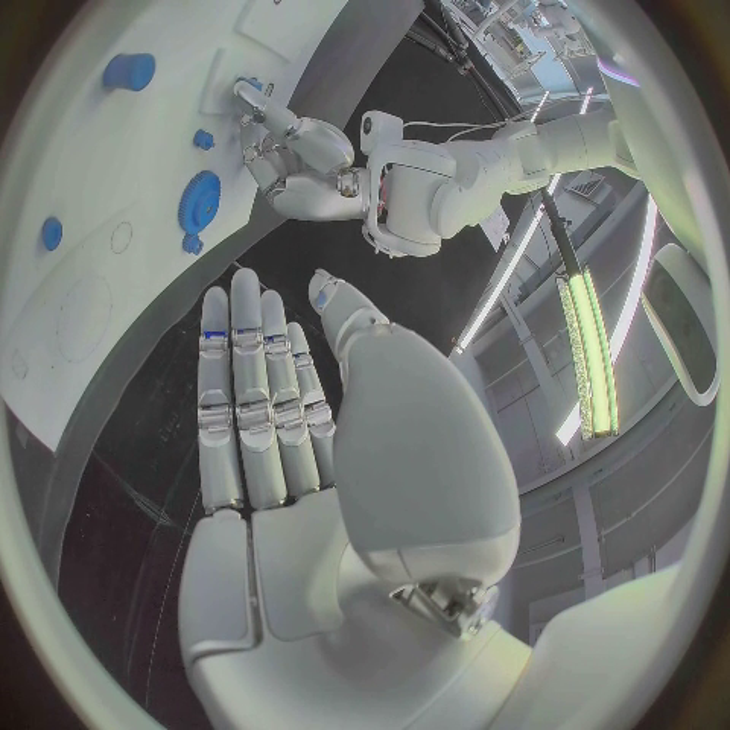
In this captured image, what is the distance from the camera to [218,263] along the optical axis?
301 millimetres

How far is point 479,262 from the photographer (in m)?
1.021

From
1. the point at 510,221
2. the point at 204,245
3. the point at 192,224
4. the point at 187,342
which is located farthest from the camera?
the point at 510,221

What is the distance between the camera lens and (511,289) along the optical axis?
248.0 centimetres

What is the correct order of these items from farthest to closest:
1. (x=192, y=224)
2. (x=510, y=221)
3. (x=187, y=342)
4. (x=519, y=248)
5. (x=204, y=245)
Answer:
(x=519, y=248)
(x=510, y=221)
(x=187, y=342)
(x=204, y=245)
(x=192, y=224)

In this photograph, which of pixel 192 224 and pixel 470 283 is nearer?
pixel 192 224

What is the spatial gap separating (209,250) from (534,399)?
131.70 inches

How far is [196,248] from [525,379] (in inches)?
130.40

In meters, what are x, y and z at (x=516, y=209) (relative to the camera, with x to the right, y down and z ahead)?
(1.024, -0.807, 0.947)

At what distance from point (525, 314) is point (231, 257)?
3.398 metres

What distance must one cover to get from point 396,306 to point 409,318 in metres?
0.099

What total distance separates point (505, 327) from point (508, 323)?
70 millimetres

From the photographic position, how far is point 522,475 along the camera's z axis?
6.883 feet

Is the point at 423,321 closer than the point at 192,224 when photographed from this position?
No

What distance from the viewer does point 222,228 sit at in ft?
0.836

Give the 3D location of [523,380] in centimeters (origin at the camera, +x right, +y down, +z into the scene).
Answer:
(232.2, 18.4, 231.9)

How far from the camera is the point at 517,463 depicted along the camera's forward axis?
88.02 inches

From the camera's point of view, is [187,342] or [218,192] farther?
[187,342]

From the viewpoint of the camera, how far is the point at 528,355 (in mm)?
2001

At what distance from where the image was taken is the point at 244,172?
0.219m

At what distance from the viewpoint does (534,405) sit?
219.5 centimetres

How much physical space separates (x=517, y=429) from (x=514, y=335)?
1.068 metres

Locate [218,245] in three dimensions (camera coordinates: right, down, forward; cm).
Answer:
(-22.9, -15.6, 26.8)
